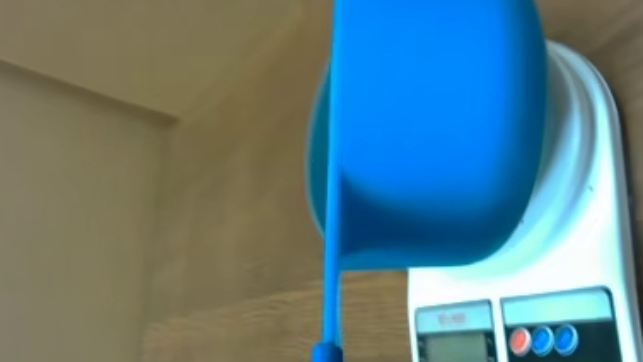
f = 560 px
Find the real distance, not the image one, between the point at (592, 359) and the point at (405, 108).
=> 17.9 centimeters
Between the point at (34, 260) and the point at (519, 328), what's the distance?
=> 78.9 centimeters
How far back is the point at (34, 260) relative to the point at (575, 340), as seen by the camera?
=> 59.5 centimeters
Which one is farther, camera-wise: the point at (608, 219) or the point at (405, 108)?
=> the point at (608, 219)
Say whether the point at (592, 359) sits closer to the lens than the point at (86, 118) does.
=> yes
